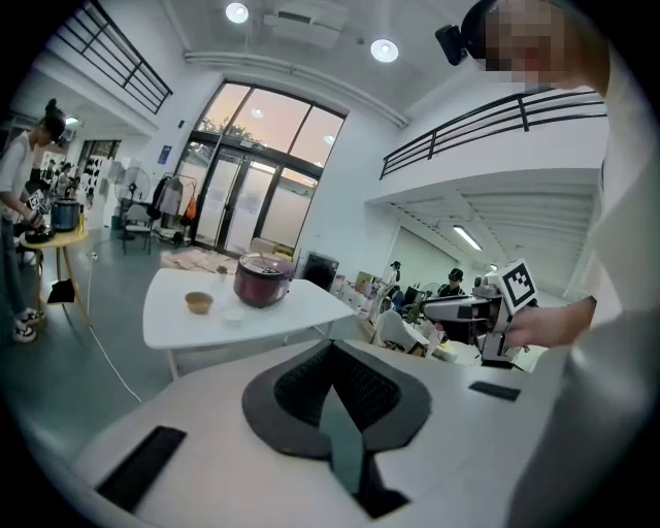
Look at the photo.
The distance from the camera to the spot at pixel (290, 211) comes out to 3.63 meters.
The range from the camera to the spot at pixel (329, 330) is 1.19 meters.
The distance from the camera to the spot at pixel (348, 299) is 3.34 meters.
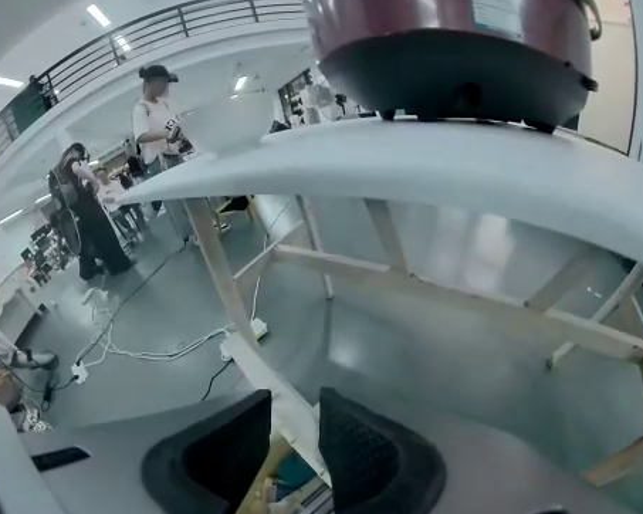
The distance from the camera to the spot at pixel (322, 242) comes out to 1.51 meters.
The range from the camera to the spot at pixel (457, 294) is 0.39 meters.
The distance from the camera to the spot at pixel (243, 199) is 1.65 meters.
